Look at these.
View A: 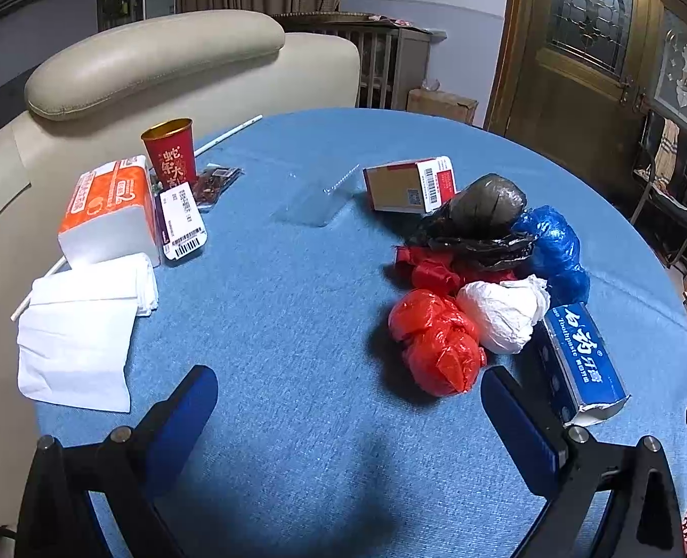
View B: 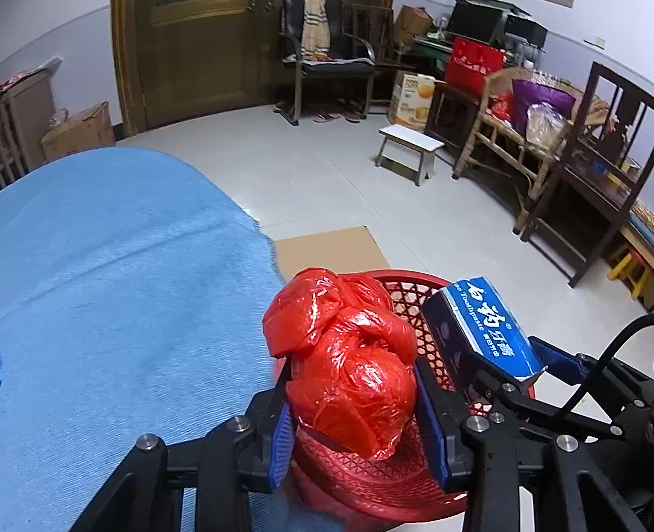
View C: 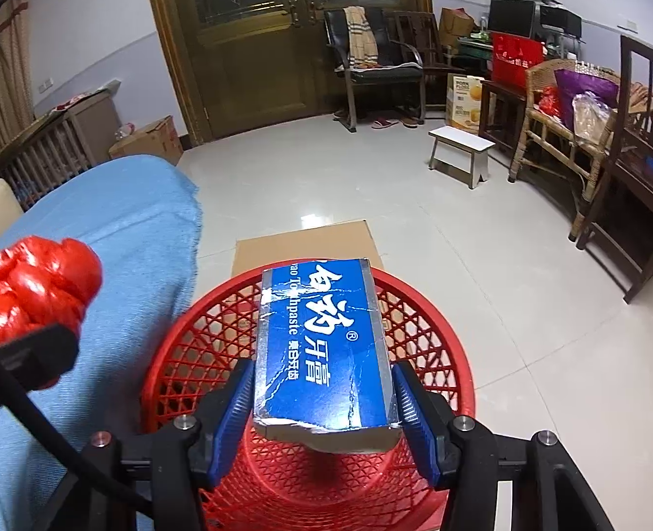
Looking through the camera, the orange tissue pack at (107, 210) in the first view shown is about twenty centimetres away.
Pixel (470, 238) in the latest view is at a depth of one hundred nine centimetres.
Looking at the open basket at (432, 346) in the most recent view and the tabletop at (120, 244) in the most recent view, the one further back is the tabletop.
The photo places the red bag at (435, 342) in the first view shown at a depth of sixteen centimetres.
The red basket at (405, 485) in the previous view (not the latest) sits twenty-six centimetres from the camera.
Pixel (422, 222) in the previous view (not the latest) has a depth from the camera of one hundred thirty-three centimetres.
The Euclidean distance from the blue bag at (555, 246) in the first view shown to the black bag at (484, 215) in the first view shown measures seven centimetres.
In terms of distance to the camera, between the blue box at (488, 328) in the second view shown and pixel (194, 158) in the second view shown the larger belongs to pixel (194, 158) in the second view shown.
